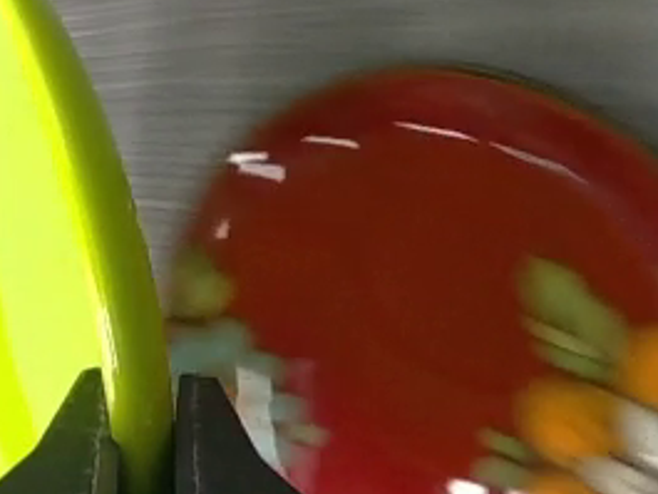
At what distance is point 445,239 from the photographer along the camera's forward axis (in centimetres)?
21.4

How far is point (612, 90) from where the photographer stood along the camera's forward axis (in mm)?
202

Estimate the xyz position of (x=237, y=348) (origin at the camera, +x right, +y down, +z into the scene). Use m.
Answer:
(-0.024, 0.027, 0.252)

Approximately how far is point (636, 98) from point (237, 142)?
0.104 m

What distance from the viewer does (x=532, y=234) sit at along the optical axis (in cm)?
20.2

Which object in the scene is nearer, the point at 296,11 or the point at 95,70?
the point at 296,11

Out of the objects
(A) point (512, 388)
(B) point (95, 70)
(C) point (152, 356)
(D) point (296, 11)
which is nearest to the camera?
(C) point (152, 356)

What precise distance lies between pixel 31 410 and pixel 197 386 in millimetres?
70

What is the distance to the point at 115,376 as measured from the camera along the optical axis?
104mm

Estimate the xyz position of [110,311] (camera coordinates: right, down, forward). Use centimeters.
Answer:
(-2.4, 0.7, 10.3)

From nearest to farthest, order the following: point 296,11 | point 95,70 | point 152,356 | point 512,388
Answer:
point 152,356
point 512,388
point 296,11
point 95,70

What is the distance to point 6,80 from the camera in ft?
0.533

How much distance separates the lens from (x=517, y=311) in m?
0.207

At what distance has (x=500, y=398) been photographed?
0.697 feet

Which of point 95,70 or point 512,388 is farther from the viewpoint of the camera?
point 95,70

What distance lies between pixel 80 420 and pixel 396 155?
4.77 inches

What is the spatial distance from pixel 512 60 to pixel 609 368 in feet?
0.218

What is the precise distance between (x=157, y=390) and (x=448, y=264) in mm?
119

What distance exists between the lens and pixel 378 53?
0.233 metres

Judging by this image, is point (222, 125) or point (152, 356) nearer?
point (152, 356)

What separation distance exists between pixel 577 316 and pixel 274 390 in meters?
0.082

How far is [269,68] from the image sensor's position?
0.831ft

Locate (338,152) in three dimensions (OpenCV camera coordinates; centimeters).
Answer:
(0.2, -2.2, 22.9)
